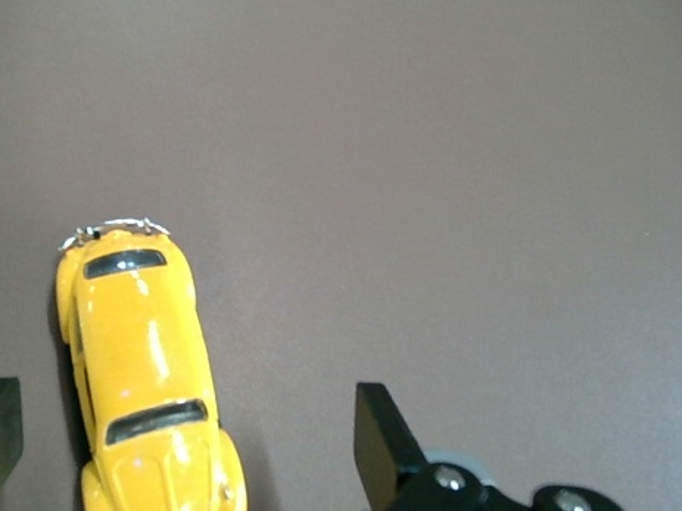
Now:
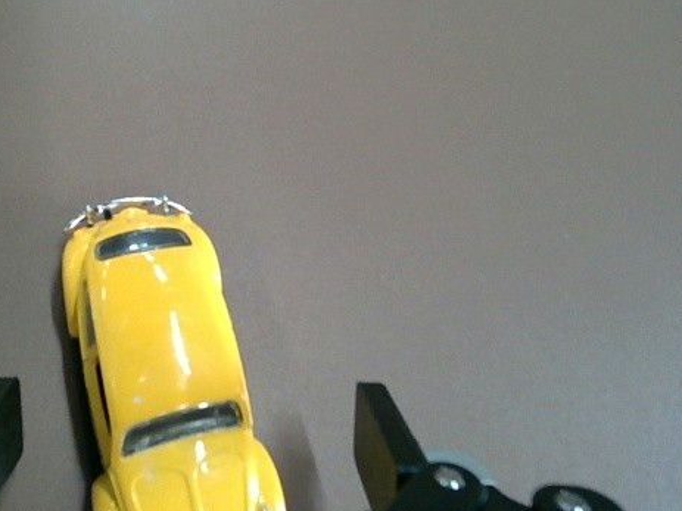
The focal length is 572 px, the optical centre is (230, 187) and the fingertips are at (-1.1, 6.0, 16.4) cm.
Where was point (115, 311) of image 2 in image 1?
[100, 322]
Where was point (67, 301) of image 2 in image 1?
[60, 312]
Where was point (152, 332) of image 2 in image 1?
[133, 339]
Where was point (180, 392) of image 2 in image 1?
[156, 391]
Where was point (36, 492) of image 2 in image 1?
[34, 476]
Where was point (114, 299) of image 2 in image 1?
[99, 312]
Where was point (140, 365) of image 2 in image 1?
[121, 369]
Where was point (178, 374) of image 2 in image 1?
[155, 376]
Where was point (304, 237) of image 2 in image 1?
[273, 252]
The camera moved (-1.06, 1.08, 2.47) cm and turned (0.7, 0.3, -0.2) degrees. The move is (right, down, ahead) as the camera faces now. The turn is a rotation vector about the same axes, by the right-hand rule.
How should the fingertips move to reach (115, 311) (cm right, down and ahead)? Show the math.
In image 1: (100, 322)
Lens distortion: small
With the camera's turn undone = (100, 322) rotated by (-0.7, -0.3, 0.2) degrees = (96, 329)
Shift in x = 96 - 115 = -19 px
Pixels from centre = 96 - 230 = -134 px
Depth = (focal length · move right - pixels from centre · move ahead) / shift = (572 · (-1.06) - (-134) · 2.47) / (-19) = (-606.32 - (-330.98)) / (-19) = -275.34 / (-19) = 14.5 cm
Right of the camera = (x - centre x) · depth / focal length = (115 - 230) · 14.5 / 572 = -2.9 cm
Down from the camera = (y - centre y) · depth / focal length = (311 - 187) · 14.5 / 572 = 3.1 cm
From the fingertips = (right, down, depth) - fingertips = (-2.9, 3.1, 14.5) - (-1.1, 6.0, 16.4) = (-1.8, -2.9, -1.9) cm
Would the fingertips close on that exact spot? no
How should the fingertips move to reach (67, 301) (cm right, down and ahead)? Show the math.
In image 1: (60, 312)
Lens distortion: small
With the camera's turn undone = (60, 312) rotated by (-0.7, -0.3, 0.2) degrees = (56, 319)
Shift in y = 319 - 301 = 18 px
Pixels from centre = 319 - 187 = 132 px
Depth = (focal length · move down - pixels from centre · move ahead) / shift = (572 · 1.08 - 132 · 2.47) / 18 = (617.76 - 326.04) / 18 = 291.72 / 18 = 16.2 cm
Right of the camera = (x - centre x) · depth / focal length = (67 - 230) · 16.2 / 572 = -4.6 cm
Down from the camera = (y - centre y) · depth / focal length = (301 - 187) · 16.2 / 572 = 3.2 cm
From the fingertips = (right, down, depth) - fingertips = (-4.6, 3.2, 16.2) - (-1.1, 6.0, 16.4) = (-3.5, -2.8, -0.2) cm
Would the fingertips close on that exact spot? no
